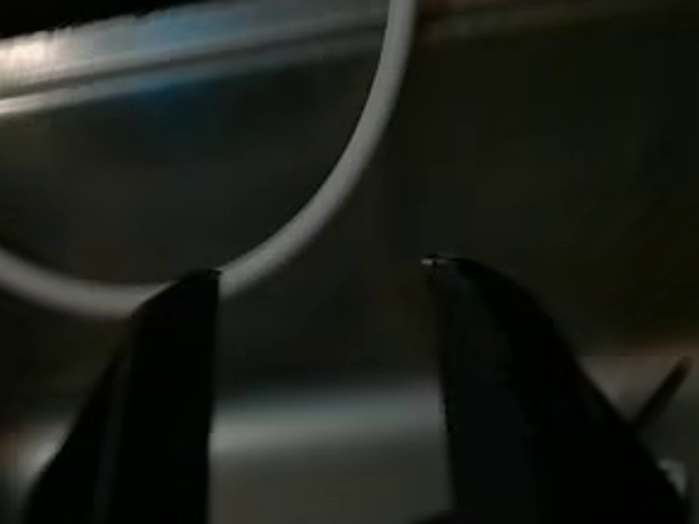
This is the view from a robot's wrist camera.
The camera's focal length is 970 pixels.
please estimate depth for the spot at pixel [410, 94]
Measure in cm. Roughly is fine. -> That's 36 cm.
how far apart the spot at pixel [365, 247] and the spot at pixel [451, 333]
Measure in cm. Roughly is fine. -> Best guess: 29 cm.
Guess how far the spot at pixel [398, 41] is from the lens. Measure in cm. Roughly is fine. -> The camera is 34 cm from the spot at pixel [398, 41].
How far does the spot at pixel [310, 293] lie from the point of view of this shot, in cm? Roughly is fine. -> Roughly 40 cm.
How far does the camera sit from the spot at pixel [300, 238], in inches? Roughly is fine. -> Depth: 14 in.
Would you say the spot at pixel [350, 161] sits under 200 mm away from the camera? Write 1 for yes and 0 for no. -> 0
